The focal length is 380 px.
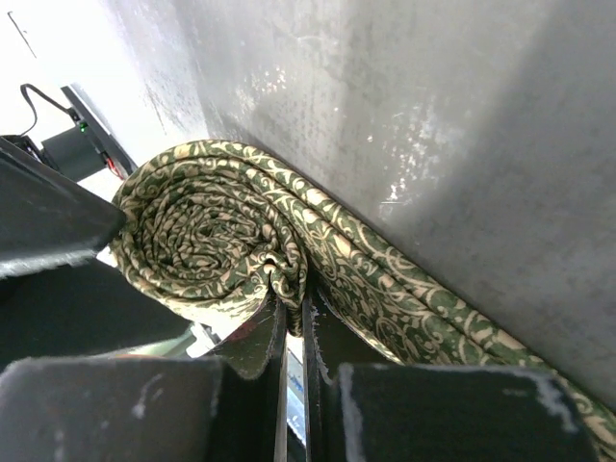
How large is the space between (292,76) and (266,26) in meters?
0.012

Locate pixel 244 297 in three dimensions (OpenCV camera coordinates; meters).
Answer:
(-0.020, 0.020, 0.121)

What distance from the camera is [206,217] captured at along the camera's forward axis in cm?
13.2

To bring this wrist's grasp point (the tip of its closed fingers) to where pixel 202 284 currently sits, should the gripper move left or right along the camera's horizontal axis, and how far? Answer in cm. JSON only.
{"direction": "left", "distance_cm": 3.1}

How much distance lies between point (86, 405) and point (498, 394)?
35 mm

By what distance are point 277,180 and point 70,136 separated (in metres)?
0.463

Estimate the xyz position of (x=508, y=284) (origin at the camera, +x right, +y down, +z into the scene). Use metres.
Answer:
(0.038, 0.009, 0.070)

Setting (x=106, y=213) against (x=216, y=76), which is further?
(x=216, y=76)

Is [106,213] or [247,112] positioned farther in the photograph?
[247,112]

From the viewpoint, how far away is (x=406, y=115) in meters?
0.067

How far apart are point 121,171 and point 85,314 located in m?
0.351

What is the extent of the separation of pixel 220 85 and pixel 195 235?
0.051 m

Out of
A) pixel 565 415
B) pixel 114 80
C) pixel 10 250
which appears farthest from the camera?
pixel 114 80

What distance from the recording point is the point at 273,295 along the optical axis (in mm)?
120

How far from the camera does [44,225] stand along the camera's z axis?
8.9 centimetres

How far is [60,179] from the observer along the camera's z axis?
3.71 inches

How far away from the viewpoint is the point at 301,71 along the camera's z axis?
0.274 feet

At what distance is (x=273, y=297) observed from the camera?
11.8cm

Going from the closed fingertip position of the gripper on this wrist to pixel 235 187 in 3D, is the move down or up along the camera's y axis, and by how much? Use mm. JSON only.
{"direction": "up", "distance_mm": 36}

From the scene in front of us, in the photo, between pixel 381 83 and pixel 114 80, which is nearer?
pixel 381 83

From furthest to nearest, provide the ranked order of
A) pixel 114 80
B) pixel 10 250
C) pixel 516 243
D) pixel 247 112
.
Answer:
pixel 114 80, pixel 247 112, pixel 10 250, pixel 516 243

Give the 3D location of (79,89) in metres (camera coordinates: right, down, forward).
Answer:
(-0.263, -0.167, 0.430)

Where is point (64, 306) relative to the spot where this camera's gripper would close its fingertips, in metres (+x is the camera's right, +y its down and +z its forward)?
(-0.104, 0.012, 0.016)

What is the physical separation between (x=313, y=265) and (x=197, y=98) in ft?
0.261

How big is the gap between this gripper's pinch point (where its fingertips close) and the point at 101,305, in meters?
0.090

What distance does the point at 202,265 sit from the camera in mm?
130

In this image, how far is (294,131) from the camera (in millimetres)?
101
